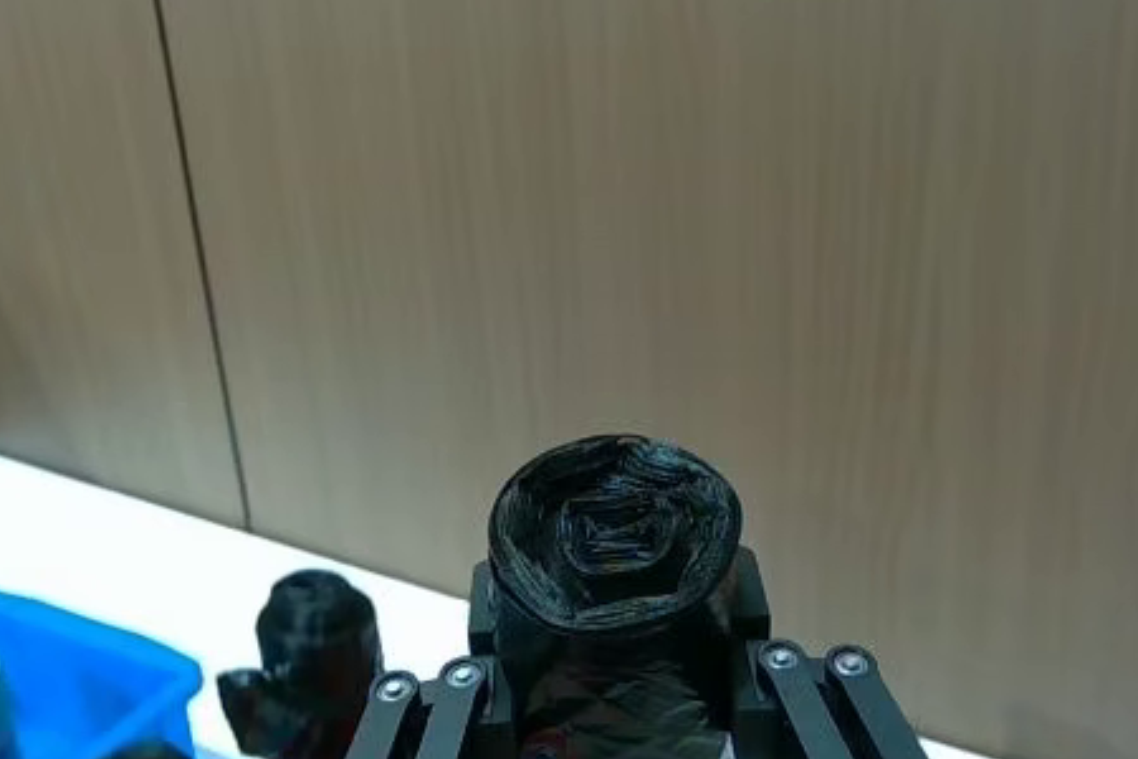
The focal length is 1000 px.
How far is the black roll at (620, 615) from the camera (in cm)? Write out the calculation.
True size ~ 3.1 cm
Opposite edges: (500, 623), (727, 608)
Apparent size = sqrt((727 - 500)**2 + (623 - 608)**2) = 227 px
Distance = focal length * true size / apparent size = 1000 * 3.1 / 227 = 13.7 cm
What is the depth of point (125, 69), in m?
0.615
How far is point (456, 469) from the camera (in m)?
0.579
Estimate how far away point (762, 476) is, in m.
0.481
